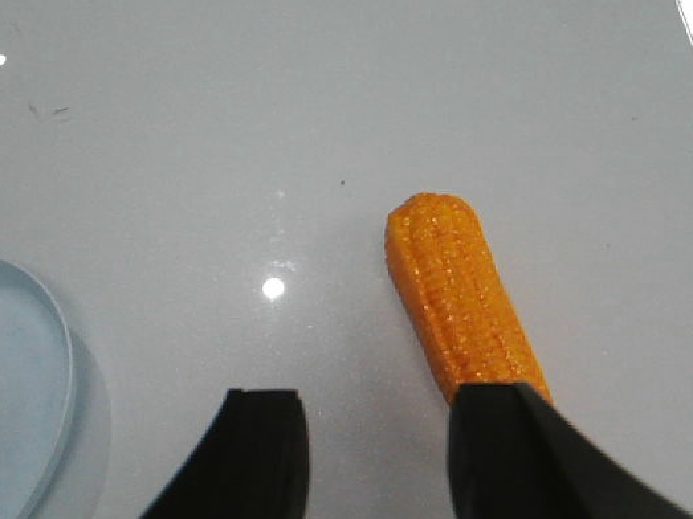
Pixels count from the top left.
Looking through the camera, the spot at pixel (403, 319) is about 0.316 metres away.
Looking through the camera, the spot at pixel (367, 258) is about 0.337 metres away.
From the viewpoint of this photo, the spot at pixel (575, 220) is 0.330 metres away.
Relative to the camera, the spot at pixel (355, 114) sits at a depth of 0.391 metres.
Seen from the camera, of the spot at pixel (25, 294) and the spot at pixel (312, 429) the further one is the spot at pixel (25, 294).
Along the camera's viewing axis, the spot at pixel (599, 453) is 0.089 metres out.
